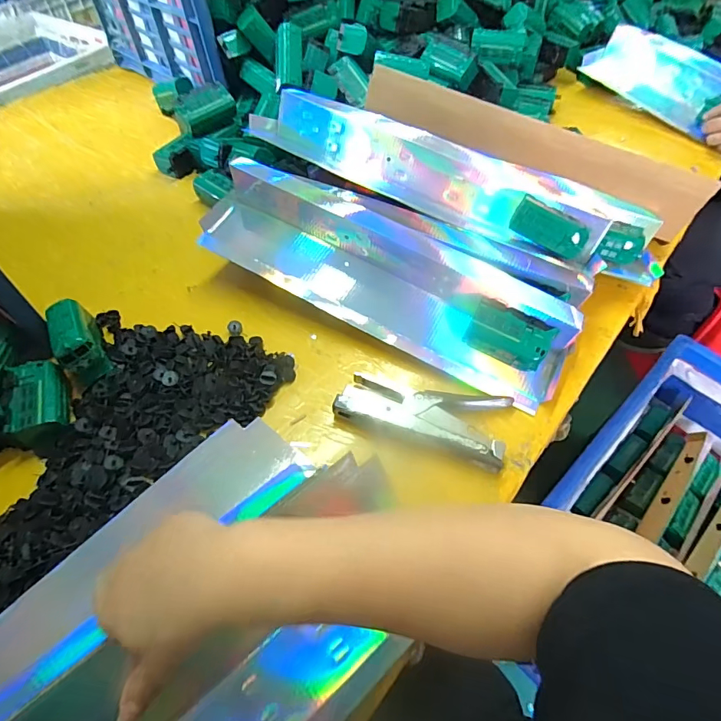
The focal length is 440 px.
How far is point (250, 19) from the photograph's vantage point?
0.736m

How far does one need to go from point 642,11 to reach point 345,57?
2.620ft

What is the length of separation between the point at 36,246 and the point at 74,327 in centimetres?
28.9

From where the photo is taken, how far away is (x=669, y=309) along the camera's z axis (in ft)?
3.614

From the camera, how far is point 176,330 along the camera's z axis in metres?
0.561

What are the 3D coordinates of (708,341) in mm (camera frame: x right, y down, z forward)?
(812, -44, 1030)

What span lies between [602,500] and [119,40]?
1.399 meters

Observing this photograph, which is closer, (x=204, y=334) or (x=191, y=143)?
(x=204, y=334)

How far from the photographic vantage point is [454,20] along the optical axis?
33.31 inches

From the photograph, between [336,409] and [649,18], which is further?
[649,18]

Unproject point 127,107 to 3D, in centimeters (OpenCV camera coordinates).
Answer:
(-49.7, -53.9, 94.2)

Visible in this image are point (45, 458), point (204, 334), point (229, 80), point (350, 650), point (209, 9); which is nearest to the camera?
point (350, 650)

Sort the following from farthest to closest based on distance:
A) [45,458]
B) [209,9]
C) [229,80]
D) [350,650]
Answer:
[229,80] > [209,9] > [45,458] > [350,650]

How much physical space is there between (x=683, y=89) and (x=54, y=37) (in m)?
2.544

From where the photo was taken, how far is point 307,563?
23.2cm

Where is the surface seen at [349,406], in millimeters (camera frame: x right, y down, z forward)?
(-12, 49, 475)

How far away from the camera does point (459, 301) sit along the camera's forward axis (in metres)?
0.546

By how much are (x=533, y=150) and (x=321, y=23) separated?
45.6 cm

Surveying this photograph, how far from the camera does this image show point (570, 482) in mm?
762

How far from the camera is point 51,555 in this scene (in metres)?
0.390

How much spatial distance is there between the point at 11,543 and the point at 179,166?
0.616 m

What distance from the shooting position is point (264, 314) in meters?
0.588

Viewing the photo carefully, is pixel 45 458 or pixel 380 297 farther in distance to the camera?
pixel 380 297
